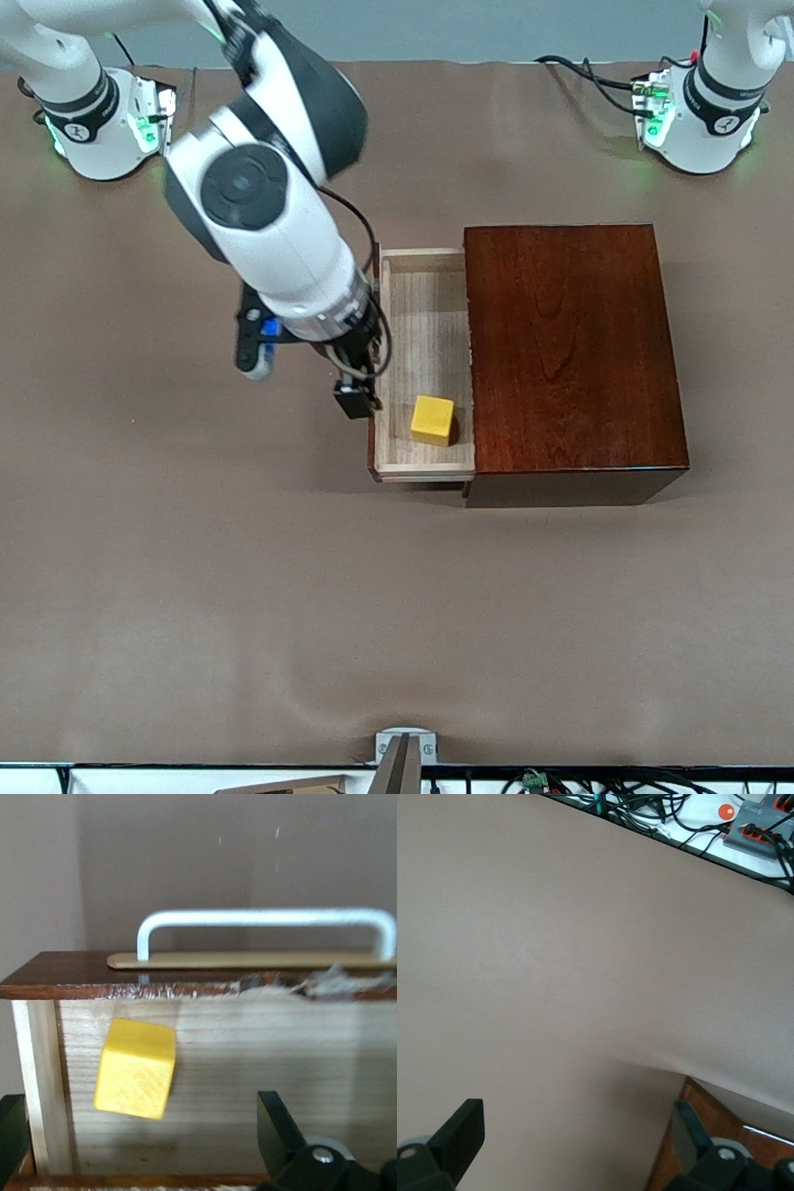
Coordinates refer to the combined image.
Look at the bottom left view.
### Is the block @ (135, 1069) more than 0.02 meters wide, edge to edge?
yes

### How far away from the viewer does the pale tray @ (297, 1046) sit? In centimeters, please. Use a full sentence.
The range from the camera to the pale tray @ (297, 1046) is 31 centimeters.

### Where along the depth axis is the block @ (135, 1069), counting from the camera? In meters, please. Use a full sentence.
Looking through the camera, the block @ (135, 1069) is about 0.26 meters away.

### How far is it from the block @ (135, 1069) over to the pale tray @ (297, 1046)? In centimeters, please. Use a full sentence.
Taking depth into account, the block @ (135, 1069) and the pale tray @ (297, 1046) are 13 centimeters apart.

